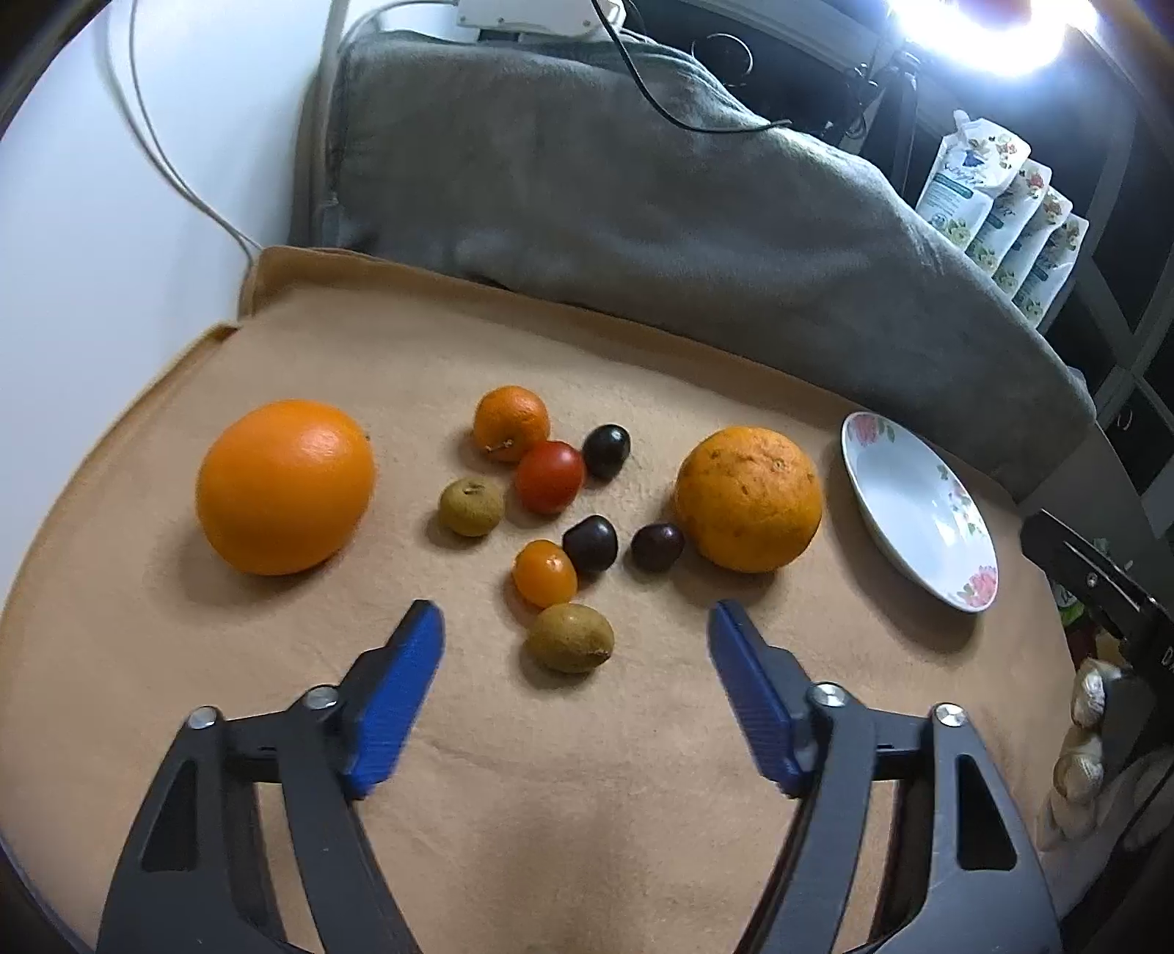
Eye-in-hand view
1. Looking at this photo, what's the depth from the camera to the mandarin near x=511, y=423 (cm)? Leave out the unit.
20.3
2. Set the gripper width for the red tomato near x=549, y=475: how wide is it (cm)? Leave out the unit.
2.9
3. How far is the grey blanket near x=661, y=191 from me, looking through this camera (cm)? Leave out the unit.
23.2
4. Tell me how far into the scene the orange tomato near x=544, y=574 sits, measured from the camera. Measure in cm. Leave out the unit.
17.0
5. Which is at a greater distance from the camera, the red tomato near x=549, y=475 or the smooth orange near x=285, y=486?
red tomato
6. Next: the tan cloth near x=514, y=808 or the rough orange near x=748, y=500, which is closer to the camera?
tan cloth
